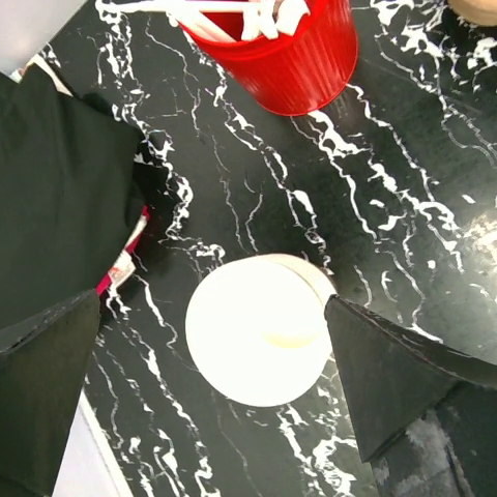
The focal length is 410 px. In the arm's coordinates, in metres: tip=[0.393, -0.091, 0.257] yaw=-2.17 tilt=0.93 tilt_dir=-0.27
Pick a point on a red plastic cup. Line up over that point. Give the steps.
Red plastic cup: pixel (296, 72)
Where the gripper would land: (280, 283)
Error right in the image ≈ -0.002 m
Error up in the image ≈ 0.148 m
Image right, in the arm's axes = (cos(yaw), sin(yaw)) = (cos(-2.17), sin(-2.17)) = (-0.564, -0.826)
Image up, in the arm's axes = (-sin(yaw), cos(yaw)) = (0.826, -0.564)
Move = error right * image right + error up * image up = -0.002 * (-0.564, -0.826) + 0.148 * (0.826, -0.564) = (0.123, -0.082) m
Goal = tip + move = (0.393, -0.091) + (0.123, -0.082) = (0.516, -0.173) m
Distance to move = sqrt(0.123^2 + (-0.082)^2) = 0.148 m
Lined up before the move (within 0.02 m)? 0.148 >= 0.02, so no
